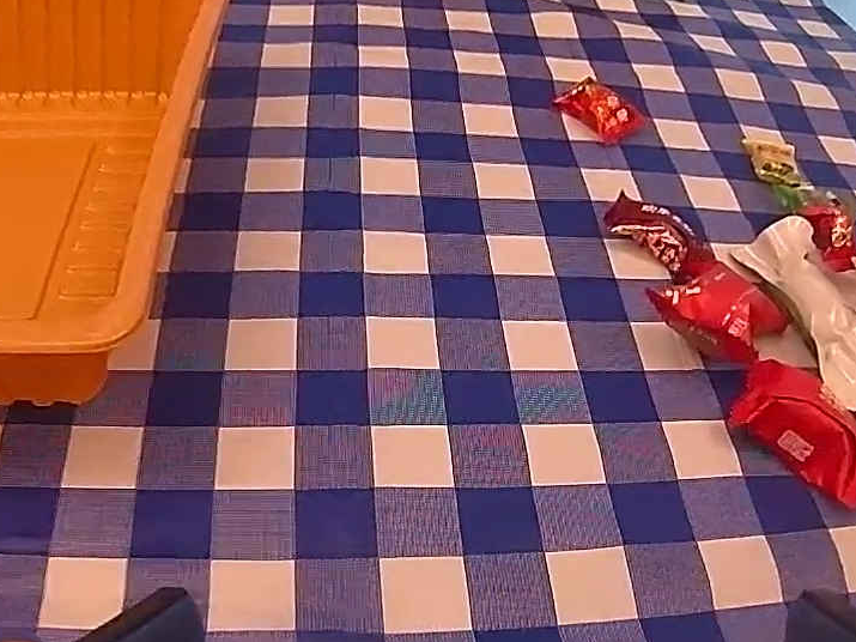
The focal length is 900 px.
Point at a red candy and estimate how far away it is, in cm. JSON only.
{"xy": [782, 407], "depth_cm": 33.4}
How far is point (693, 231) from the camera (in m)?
0.431
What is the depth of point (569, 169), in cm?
45.3
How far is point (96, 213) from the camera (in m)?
0.377
